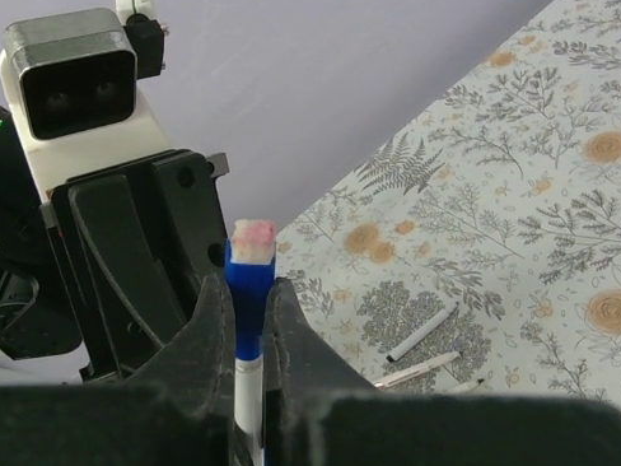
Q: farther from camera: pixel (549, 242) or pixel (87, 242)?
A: Pixel (549, 242)
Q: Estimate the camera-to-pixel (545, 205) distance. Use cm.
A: 55.2 cm
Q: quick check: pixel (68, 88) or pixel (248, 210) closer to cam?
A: Pixel (68, 88)
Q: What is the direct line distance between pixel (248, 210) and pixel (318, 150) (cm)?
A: 12.9 cm
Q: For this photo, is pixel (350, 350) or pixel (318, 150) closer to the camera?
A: Pixel (350, 350)
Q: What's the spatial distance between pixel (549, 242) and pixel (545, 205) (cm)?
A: 4.5 cm
